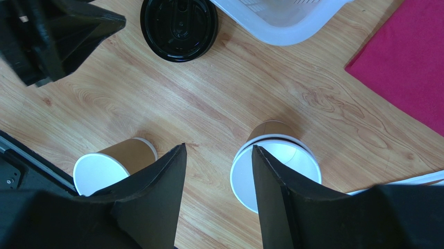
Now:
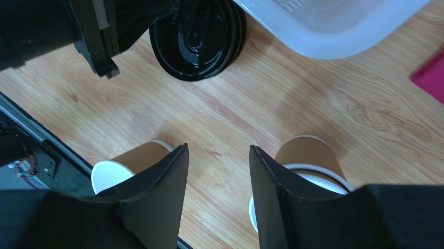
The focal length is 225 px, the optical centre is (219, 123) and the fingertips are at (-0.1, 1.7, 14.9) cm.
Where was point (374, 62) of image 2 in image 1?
[318, 57]
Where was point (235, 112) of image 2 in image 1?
[210, 105]
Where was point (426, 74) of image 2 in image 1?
[354, 65]
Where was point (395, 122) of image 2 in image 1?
[338, 104]
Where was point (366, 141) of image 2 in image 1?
[319, 122]
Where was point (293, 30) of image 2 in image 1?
[261, 25]
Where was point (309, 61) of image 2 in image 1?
[270, 58]
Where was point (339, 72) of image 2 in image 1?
[294, 66]
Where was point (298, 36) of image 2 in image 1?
[265, 30]
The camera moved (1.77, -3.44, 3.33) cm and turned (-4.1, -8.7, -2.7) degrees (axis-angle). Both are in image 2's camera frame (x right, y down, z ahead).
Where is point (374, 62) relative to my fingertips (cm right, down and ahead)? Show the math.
Match in image 1: (318, 57)
Lens distortion: small
Corrected for the turn = (318, 57) rotated by (4.1, 8.7, 2.7) degrees = (369, 39)
Parallax in y = 39 - 62 = -23 px
Pixels from centre = 39 - 123 = -84 px
Depth = (focal length * move down - pixels from centre * move ahead) / parallax = (225 * (-3.44) - (-84) * 3.33) / (-23) = (-774 - (-279.72)) / (-23) = -494.28 / (-23) = 21.5 cm
Right of the camera ≈ 15.1 cm
Down from the camera ≈ -6.0 cm
Offset = (right, down, depth) - fingertips = (15.1, -6.0, 21.5) - (-0.1, 1.7, 14.9) = (15.2, -7.7, 6.6) cm
Would the fingertips close on that exact spot? no
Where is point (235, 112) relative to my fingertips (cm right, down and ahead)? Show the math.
Match in image 1: (210, 105)
Lens distortion: small
Corrected for the turn = (210, 105) rotated by (4.1, 8.7, 2.7) degrees = (246, 89)
Parallax in y = 89 - 112 = -23 px
Pixels from centre = 89 - 123 = -34 px
Depth = (focal length * move down - pixels from centre * move ahead) / parallax = (225 * (-3.44) - (-34) * 3.33) / (-23) = (-774 - (-113.22)) / (-23) = -660.78 / (-23) = 28.7 cm
Right of the camera = (x - centre x) * depth / focal length = (235 - 219) * 28.7 / 225 = 2.0 cm
Down from the camera = (y - centre y) * depth / focal length = (112 - 123) * 28.7 / 225 = -1.4 cm
Offset = (right, down, depth) - fingertips = (2.0, -1.4, 28.7) - (-0.1, 1.7, 14.9) = (2.1, -3.1, 13.8) cm
Would the fingertips close on that exact spot? no
